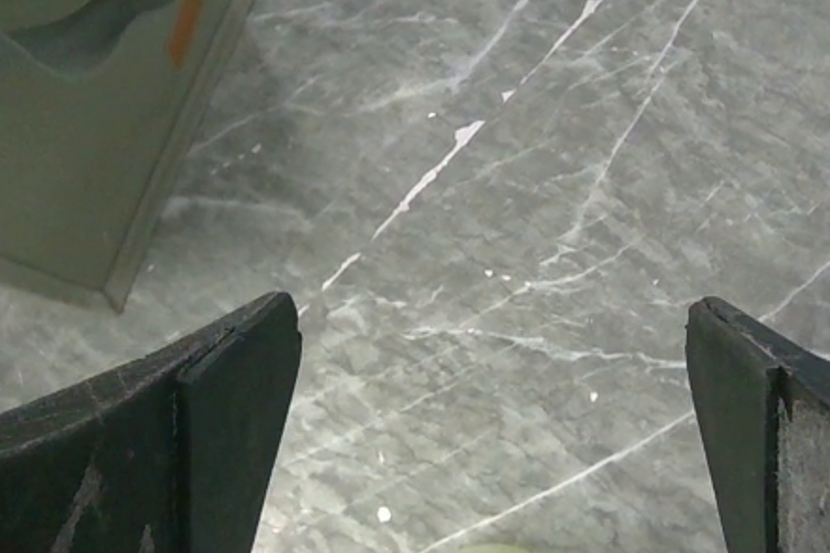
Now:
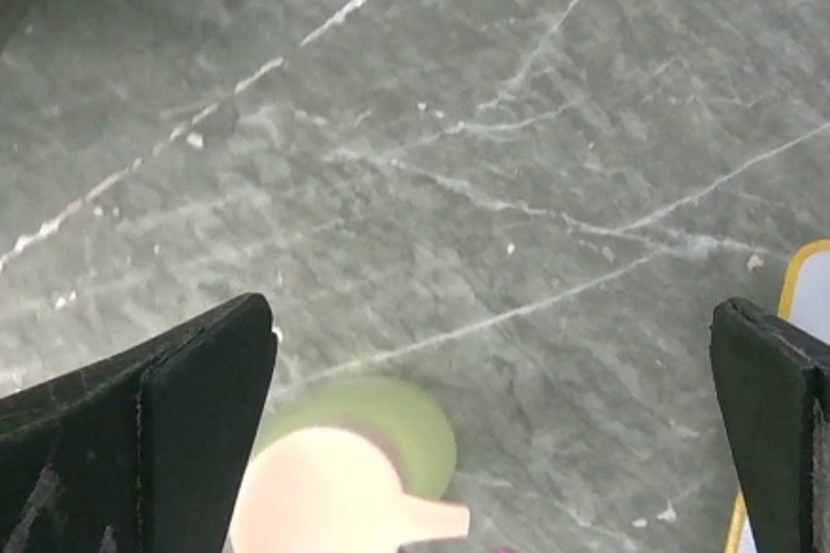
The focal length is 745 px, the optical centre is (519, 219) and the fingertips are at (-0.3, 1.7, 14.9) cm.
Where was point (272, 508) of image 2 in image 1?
out of view
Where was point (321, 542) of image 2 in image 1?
out of view
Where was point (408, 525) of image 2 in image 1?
out of view
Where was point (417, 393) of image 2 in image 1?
out of view
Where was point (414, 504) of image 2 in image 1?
out of view
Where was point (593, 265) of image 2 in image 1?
[678, 400]
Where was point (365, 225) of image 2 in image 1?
[452, 395]
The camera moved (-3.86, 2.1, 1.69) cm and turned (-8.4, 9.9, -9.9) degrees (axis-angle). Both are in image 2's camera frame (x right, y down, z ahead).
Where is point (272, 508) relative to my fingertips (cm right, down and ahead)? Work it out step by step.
In image 1: out of view, so can't triangulate
Estimated depth ≈ 20.2 cm
Right of the camera = (x - centre x) * depth / focal length = (272 - 519) * 20.2 / 745 = -6.7 cm
Down from the camera = (y - centre y) * depth / focal length = (508 - 219) * 20.2 / 745 = 7.8 cm
From the fingertips = (right, down, depth) - fingertips = (-6.7, 7.8, 20.2) - (-0.3, 1.7, 14.9) = (-6.4, 6.1, 5.3) cm
Between the fingers? no
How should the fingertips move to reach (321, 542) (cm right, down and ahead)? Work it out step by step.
In image 1: out of view, so can't triangulate
Estimated depth ≈ 20.2 cm
Right of the camera = (x - centre x) * depth / focal length = (321 - 519) * 20.2 / 745 = -5.4 cm
Down from the camera = (y - centre y) * depth / focal length = (542 - 219) * 20.2 / 745 = 8.8 cm
From the fingertips = (right, down, depth) - fingertips = (-5.4, 8.8, 20.2) - (-0.3, 1.7, 14.9) = (-5.1, 7.1, 5.3) cm
Between the fingers? no
